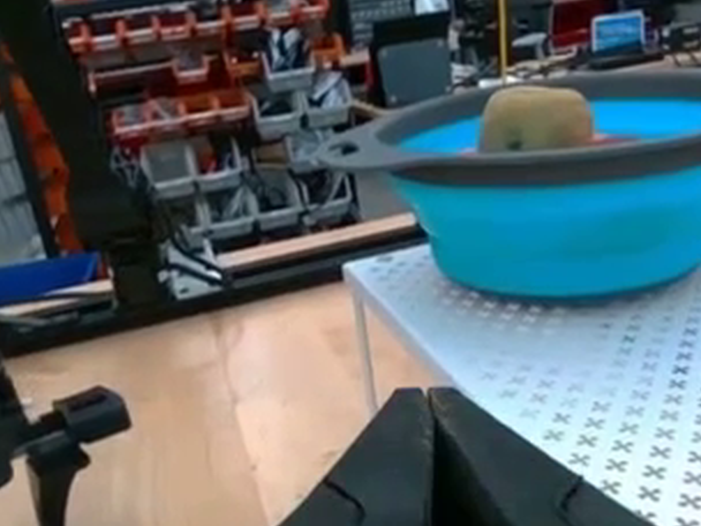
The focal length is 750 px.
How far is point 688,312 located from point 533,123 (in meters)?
0.107

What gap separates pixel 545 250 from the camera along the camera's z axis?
31.7 centimetres

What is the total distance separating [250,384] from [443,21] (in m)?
2.007

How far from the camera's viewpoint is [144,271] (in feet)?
2.488

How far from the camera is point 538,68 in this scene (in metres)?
2.668

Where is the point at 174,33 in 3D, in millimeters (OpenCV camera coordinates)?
(-537, -696, 2286)

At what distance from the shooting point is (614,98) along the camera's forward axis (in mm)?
443

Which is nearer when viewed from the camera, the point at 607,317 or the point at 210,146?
the point at 607,317

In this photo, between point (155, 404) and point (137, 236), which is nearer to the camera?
point (155, 404)

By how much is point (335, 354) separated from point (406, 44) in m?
1.893

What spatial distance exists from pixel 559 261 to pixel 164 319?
0.532m

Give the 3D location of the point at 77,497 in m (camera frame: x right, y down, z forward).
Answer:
(-0.184, 0.158, 0.494)

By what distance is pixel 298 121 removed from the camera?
2335 mm

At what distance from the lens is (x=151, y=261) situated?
0.758 meters

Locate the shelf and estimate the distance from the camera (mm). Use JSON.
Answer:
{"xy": [669, 391], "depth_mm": 269}

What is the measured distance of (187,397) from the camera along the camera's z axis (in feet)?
1.989

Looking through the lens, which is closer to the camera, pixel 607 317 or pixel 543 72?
pixel 607 317

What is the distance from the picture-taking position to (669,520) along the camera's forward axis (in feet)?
0.684
